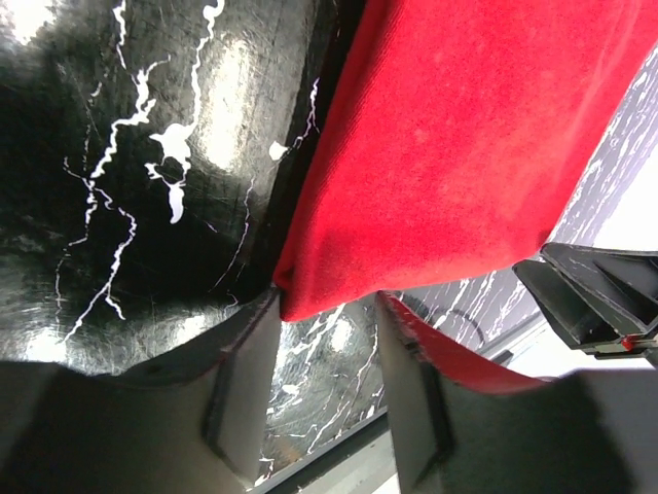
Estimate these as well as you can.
<question>How much more must the gripper move forward for its fingers to be level with the red cloth @ x=474, y=107 (centimetres)? No need to be exact. Spell it out.</question>
<answer>Six centimetres</answer>
<question>Work out how far left or right the red cloth @ x=474, y=107 is from the claw. Report lengths in centimetres. No need to be exact. Spell it out.</question>
<answer>Right by six centimetres</answer>
